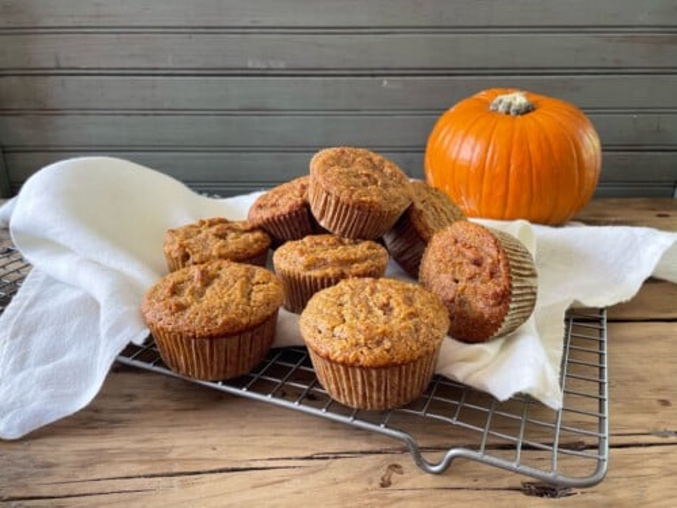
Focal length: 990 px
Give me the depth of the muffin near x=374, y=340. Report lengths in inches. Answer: 20.1 inches
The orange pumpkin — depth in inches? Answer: 29.4 inches
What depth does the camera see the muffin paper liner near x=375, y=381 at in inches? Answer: 20.0 inches
